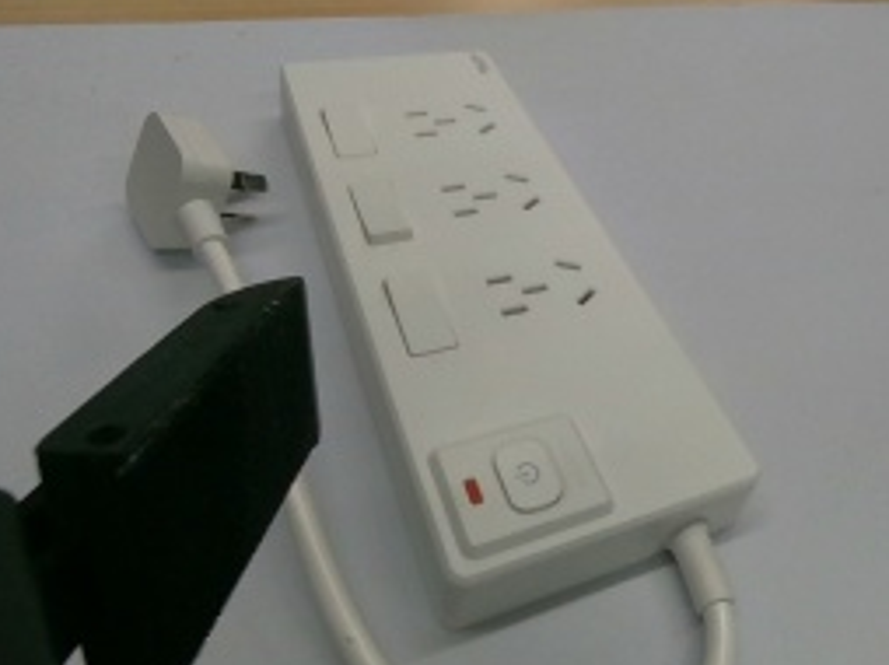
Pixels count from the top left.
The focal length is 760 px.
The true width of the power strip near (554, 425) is 8.6 cm.
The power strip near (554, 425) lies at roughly 19.5 cm from the camera.
